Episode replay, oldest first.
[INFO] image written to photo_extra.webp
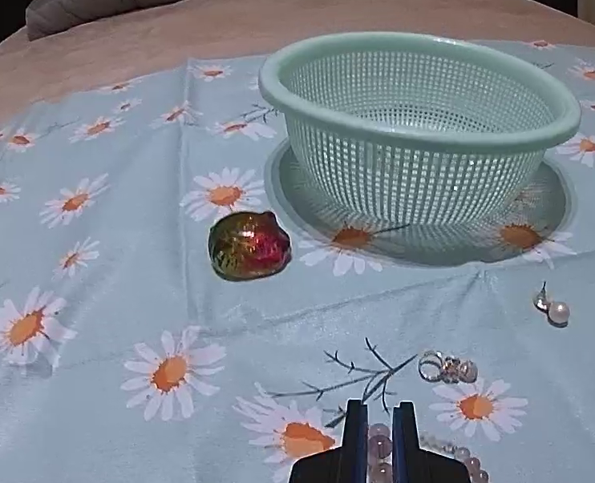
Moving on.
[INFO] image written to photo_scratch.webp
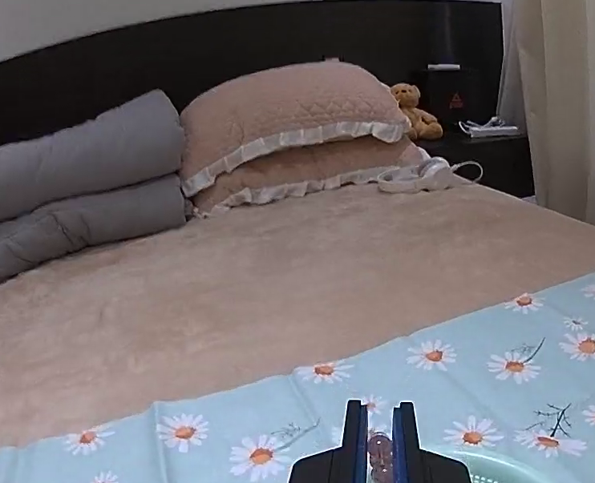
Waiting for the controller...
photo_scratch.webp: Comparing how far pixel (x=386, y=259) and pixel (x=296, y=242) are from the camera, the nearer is pixel (x=386, y=259).
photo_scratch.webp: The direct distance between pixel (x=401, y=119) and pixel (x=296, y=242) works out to 57cm.
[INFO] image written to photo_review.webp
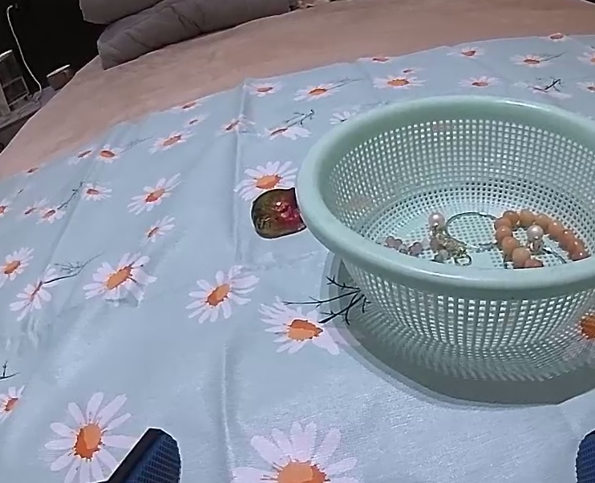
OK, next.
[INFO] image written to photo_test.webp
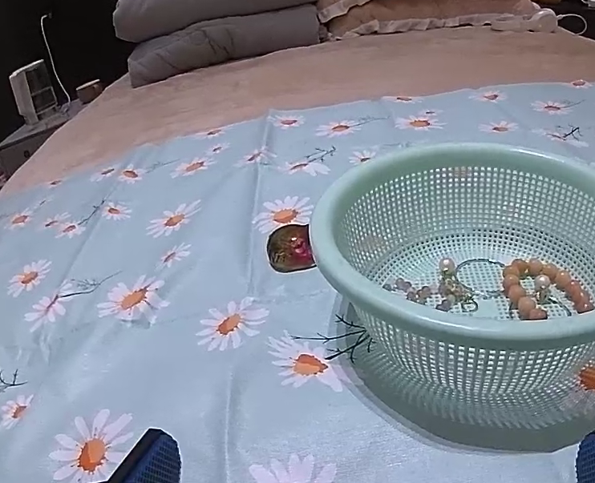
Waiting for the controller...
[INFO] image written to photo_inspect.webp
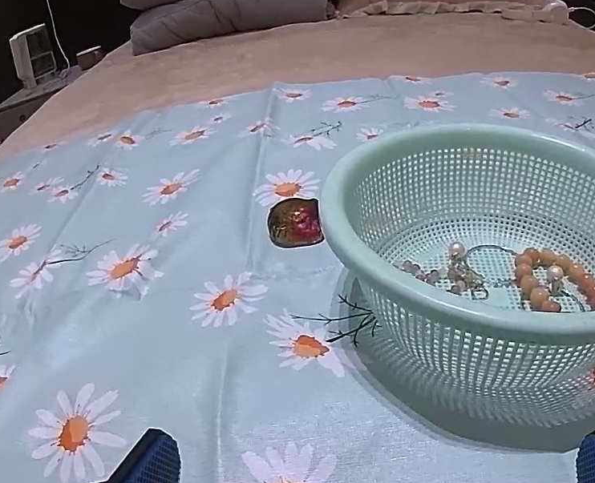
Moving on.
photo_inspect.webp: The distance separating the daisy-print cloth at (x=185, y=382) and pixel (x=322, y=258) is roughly 13cm.
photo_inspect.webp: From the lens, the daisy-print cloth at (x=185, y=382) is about 27cm away.
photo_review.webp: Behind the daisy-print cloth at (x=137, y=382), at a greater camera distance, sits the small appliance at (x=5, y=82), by 123cm.
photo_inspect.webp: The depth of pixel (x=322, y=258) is 35cm.
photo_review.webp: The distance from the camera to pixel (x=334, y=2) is 134cm.
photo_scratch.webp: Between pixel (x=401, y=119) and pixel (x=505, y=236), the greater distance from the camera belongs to pixel (x=401, y=119).
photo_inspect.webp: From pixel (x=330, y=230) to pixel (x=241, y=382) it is 10cm.
